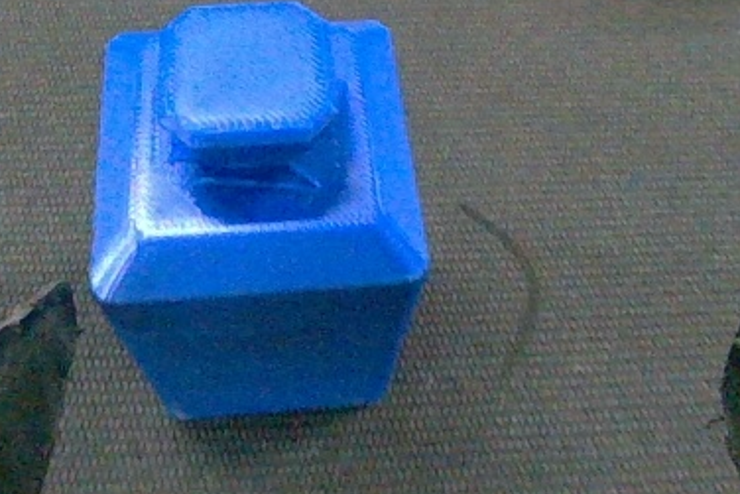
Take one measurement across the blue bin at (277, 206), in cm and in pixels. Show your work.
Actual size ≈ 4.4 cm
Edge pixels: (94, 221), (418, 195)
Size in the image = √((418 - 94)² + (221 - 195)²) = 325 px
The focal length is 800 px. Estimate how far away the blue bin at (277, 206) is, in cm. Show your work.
Distance = focal length · actual size / size in the image = 800 · 4.4 / 325 = 10.8 cm
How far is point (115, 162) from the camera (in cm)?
11.2
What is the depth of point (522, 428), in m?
0.17
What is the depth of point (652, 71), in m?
0.22
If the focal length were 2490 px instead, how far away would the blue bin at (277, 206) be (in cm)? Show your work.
Distance = focal length · actual size / size in the image = 2490 · 4.4 / 325 = 33.7 cm
